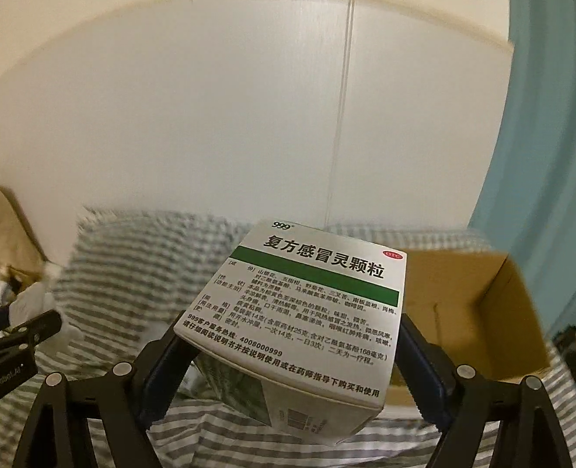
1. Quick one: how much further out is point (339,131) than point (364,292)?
308mm
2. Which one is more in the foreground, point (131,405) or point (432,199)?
Point (131,405)
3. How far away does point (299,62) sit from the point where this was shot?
347mm
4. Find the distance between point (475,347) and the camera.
293mm
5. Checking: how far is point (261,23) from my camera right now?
309mm
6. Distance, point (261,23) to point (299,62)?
88mm
